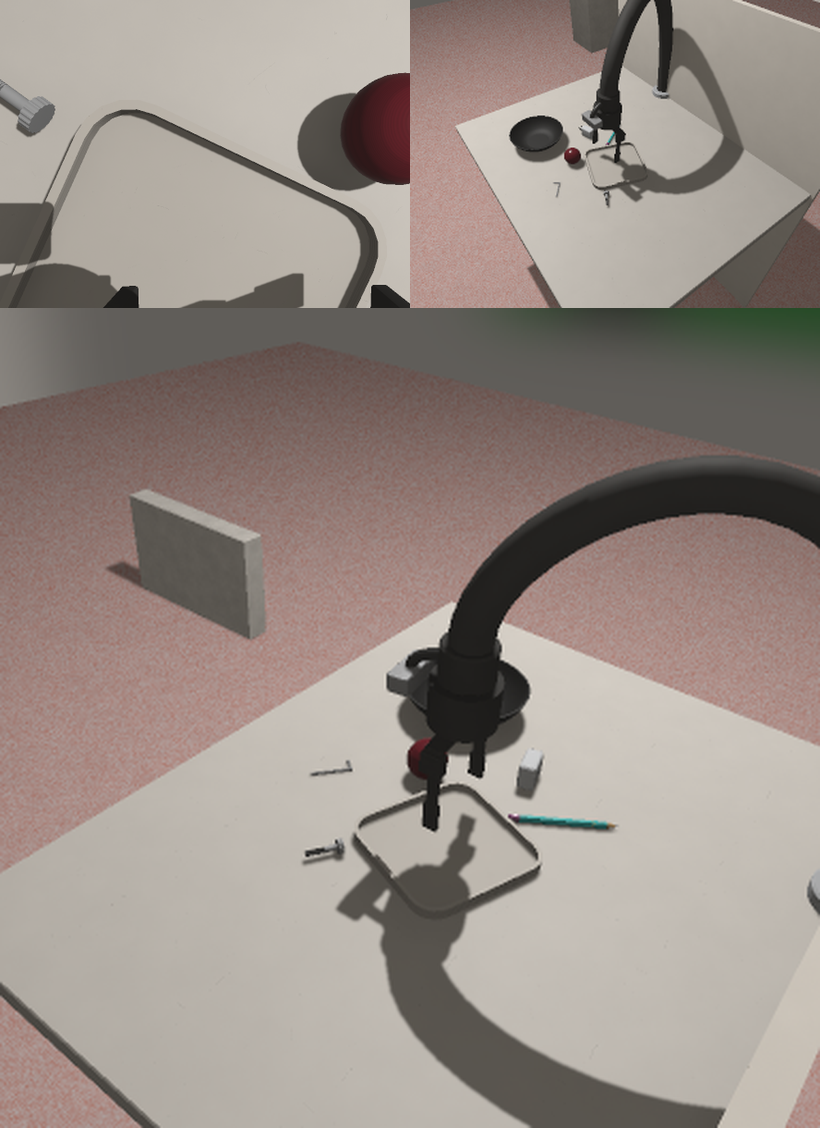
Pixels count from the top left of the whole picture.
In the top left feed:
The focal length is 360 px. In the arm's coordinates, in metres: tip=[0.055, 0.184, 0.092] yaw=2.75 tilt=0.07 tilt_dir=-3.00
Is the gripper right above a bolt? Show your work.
Bolt: at (31, 111)
Spot straight below the gripper: (245, 277)
Gap right in the image ~ -0.111 m
Gap up in the image ~ 0.093 m
Image right, in the arm's axes = (cos(yaw), sin(yaw)) = (cos(2.75), sin(2.75)) = (-0.924, 0.382)
Image up, in the arm's axes = (-sin(yaw), cos(yaw)) = (-0.382, -0.924)
Move = gap right * image right + gap up * image up = -0.111 * (-0.924, 0.382) + 0.093 * (-0.382, -0.924) = (0.067, -0.128) m
Goal = tip + move = (0.055, 0.184) + (0.067, -0.128) = (0.122, 0.056) m
Length of the move = sqrt(0.067**2 + (-0.128)**2) = 0.144 m
Lined up (within 0.02 m)? 0.144 >= 0.02, so no
